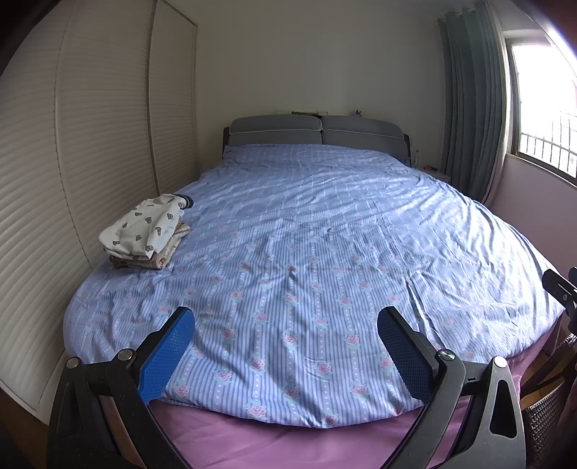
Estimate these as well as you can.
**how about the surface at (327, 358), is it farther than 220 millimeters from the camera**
Yes.

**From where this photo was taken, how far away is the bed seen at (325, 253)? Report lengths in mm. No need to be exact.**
528

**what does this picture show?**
a bedroom seen from a gripper's camera, with a big bed under a blue striped floral sheet and some folded fabric on its left side.

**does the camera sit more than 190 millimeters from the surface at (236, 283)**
Yes.

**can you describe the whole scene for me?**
it's a bedroom with a large bed in the middle, covered in a blue striped sheet with pink flowers and backed by a grey padded headboard. pale slatted doors run along the left, and a window with a grey-green curtain is on the right. black gripper fingers poke in from the bottom, and a small pile of folded fabric sits on the left of the bed.

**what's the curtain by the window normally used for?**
blocking light and giving privacy

